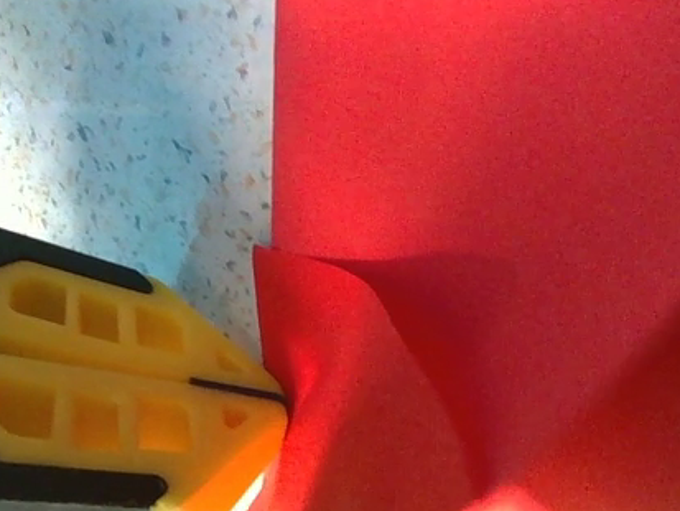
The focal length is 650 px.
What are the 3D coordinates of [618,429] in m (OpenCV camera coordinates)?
(0.036, 0.023, 0.084)

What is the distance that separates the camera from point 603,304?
84 millimetres

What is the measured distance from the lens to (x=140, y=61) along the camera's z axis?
14.2cm

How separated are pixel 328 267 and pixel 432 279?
21 millimetres

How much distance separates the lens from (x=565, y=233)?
86 mm

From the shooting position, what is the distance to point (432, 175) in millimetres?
97

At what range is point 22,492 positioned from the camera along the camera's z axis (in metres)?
0.082

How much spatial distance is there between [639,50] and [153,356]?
3.47 inches

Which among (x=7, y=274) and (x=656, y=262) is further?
(x=7, y=274)

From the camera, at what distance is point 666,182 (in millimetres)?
78

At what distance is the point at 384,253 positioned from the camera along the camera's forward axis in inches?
4.16

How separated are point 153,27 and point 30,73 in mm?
58

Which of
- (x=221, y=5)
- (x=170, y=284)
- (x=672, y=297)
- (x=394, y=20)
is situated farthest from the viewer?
(x=170, y=284)

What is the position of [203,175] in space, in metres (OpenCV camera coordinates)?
(-0.029, -0.017, 0.136)

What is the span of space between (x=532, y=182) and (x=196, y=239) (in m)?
0.079

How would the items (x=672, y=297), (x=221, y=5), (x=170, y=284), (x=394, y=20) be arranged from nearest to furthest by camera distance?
(x=672, y=297) < (x=394, y=20) < (x=221, y=5) < (x=170, y=284)

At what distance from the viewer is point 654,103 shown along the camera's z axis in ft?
0.255

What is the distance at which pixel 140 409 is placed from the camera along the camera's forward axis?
4.14 inches

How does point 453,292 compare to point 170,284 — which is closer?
point 453,292

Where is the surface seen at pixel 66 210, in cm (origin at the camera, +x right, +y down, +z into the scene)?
(-7.6, -1.3, 17.5)

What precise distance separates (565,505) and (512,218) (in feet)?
0.135

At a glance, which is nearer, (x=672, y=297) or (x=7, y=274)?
(x=672, y=297)
